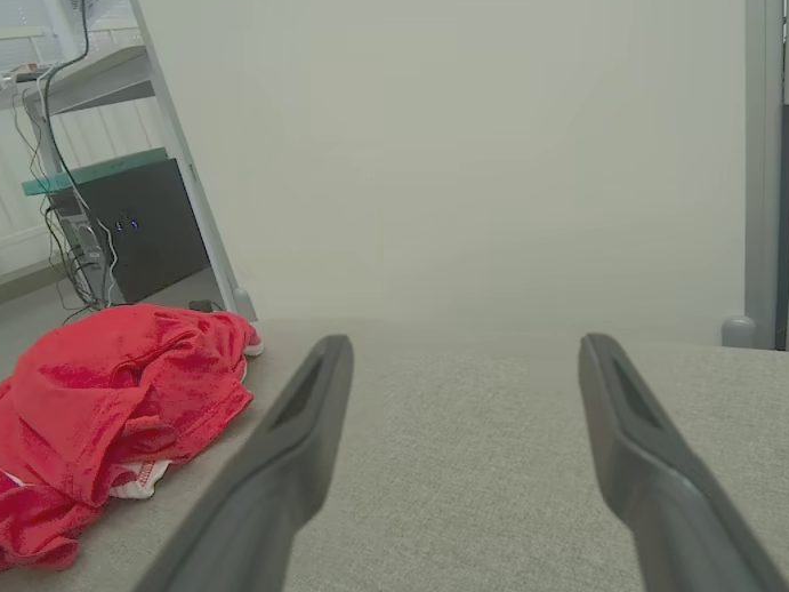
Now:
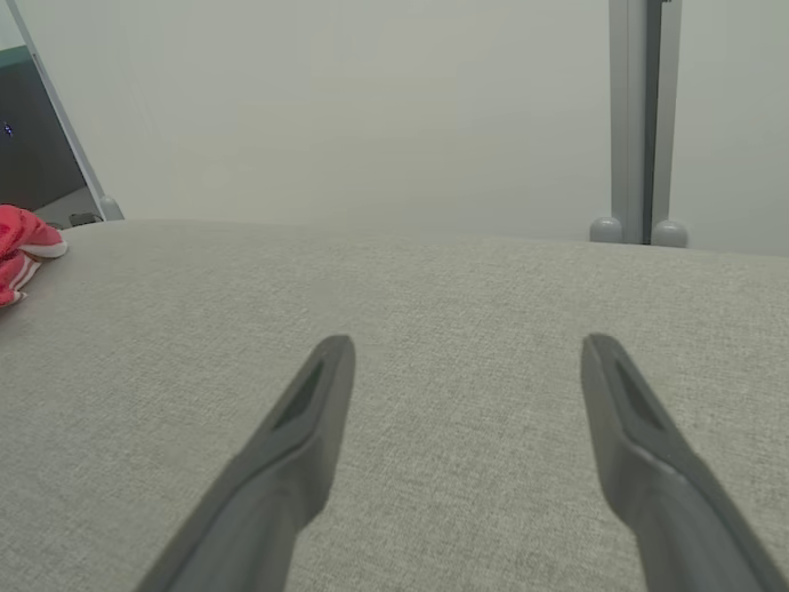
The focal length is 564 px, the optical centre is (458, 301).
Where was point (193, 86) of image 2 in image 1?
[335, 193]
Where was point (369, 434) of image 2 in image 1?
hidden
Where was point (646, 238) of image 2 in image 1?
[781, 337]
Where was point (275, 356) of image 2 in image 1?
[526, 463]
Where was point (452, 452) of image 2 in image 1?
hidden
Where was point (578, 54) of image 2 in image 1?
[713, 168]
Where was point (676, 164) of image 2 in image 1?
out of view
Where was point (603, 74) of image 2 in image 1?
[738, 186]
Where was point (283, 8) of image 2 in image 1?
[428, 129]
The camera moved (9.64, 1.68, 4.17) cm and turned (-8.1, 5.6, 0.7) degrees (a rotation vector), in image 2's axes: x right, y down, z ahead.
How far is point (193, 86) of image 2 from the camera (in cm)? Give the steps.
Match in image 1: (335, 193)
Lens distortion: small
With the camera's turn undone = (335, 193) rotated by (8.1, -5.6, -0.7) degrees = (268, 105)
Shift in x = 268 − 193 = 75 px
Pixels from centre = 268 − 458 = -190 px
Depth = (focal length × move right − pixels from centre × move ahead) / shift = (564 × 9.64 − (-190) × 4.17) / 75 = (5436.96 − (-792.3)) / 75 = 6229.26 / 75 = 83.1 cm
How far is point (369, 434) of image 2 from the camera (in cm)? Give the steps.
Match in image 1: hidden, so can't triangulate
Depth ≈ 21.9 cm
